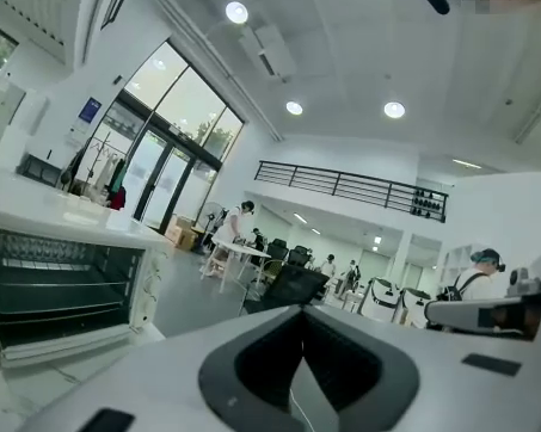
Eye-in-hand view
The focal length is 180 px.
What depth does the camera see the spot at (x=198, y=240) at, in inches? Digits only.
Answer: 176.2
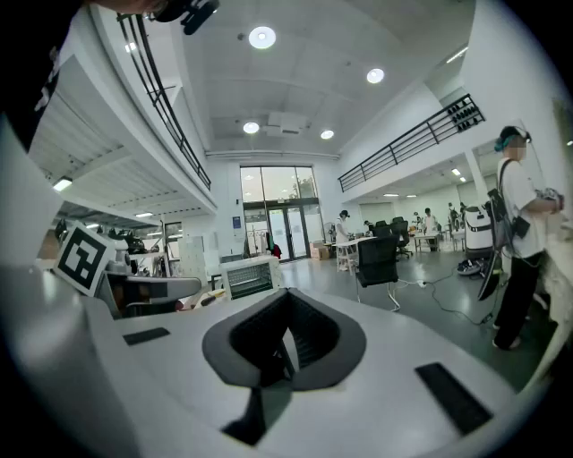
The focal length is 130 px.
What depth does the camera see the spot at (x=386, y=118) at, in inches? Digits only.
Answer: 123.9
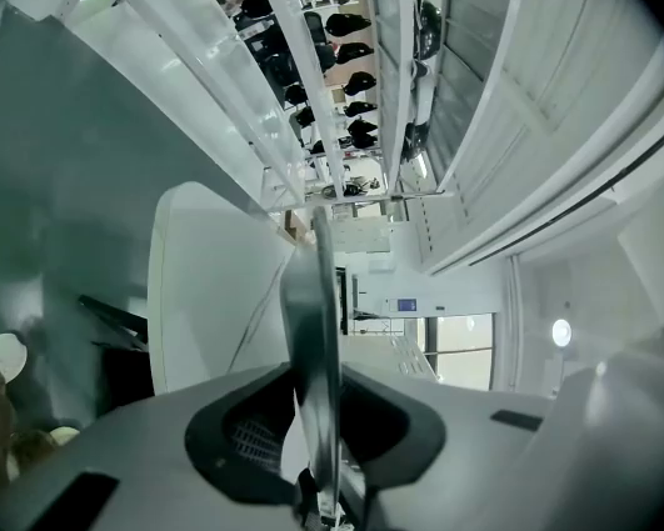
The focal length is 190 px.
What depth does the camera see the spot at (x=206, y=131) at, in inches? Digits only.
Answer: 40.6
